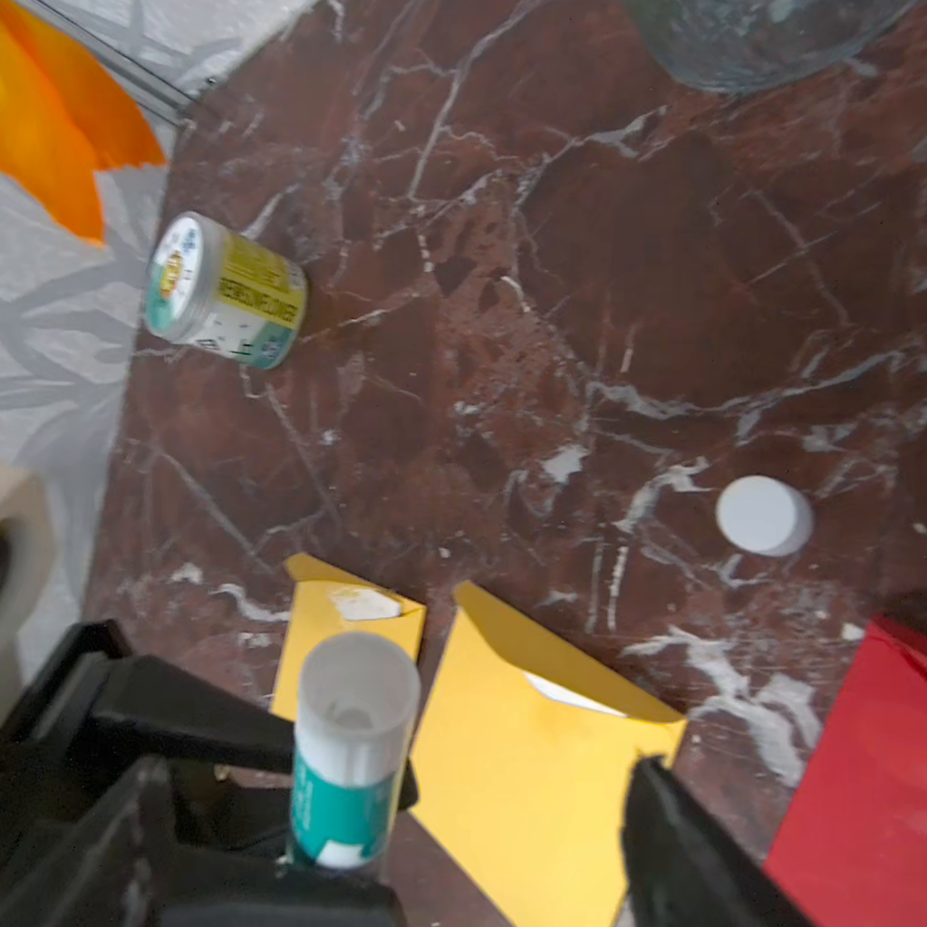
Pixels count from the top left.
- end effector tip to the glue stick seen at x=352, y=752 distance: 2.0 cm
